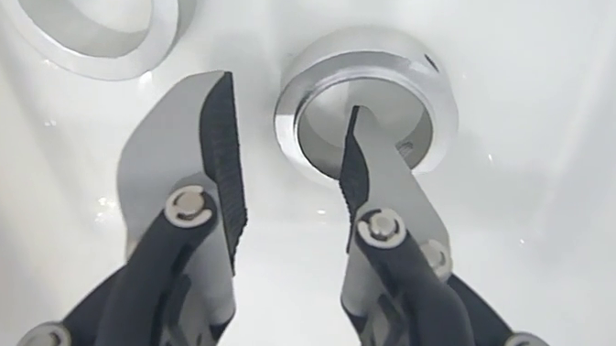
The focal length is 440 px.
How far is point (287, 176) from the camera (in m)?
0.15
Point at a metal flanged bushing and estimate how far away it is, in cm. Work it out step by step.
Position in the image: (376, 69)
Endpoints: (274, 113), (453, 92)
Span in pixels = √((453 - 274)² + (113 - 92)²) = 180 px
Physical span ≈ 4.7 cm
Depth = focal length × physical span / span in pixels = 440 × 4.7 / 180 = 11.5 cm
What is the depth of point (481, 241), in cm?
15.5
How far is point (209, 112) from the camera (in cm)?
10.7
